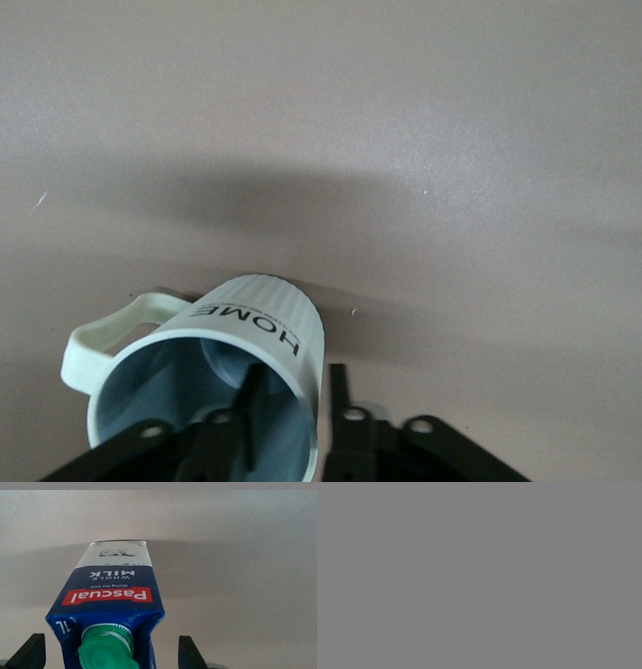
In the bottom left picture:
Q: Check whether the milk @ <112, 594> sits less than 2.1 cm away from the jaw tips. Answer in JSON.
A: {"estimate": false}
